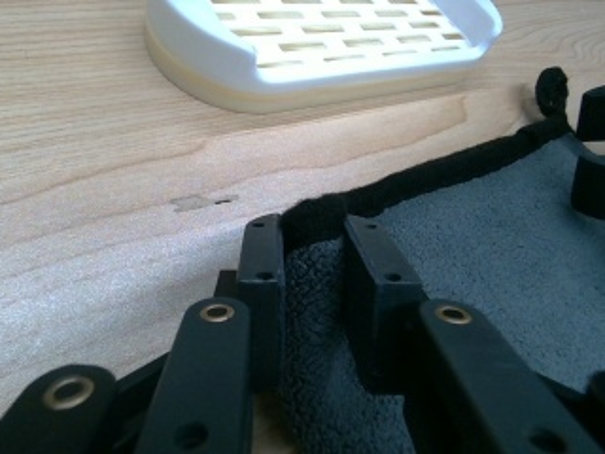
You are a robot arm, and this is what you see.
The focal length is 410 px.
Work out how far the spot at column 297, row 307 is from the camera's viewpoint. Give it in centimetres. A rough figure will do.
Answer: 9 cm or so.
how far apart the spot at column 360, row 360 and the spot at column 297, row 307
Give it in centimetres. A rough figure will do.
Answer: Close to 2 cm.
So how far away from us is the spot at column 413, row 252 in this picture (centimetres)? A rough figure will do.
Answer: I'd say 12 cm.
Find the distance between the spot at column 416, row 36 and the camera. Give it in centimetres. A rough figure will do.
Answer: 19 cm or so.
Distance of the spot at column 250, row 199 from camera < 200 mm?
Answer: yes
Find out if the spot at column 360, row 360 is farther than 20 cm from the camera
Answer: no
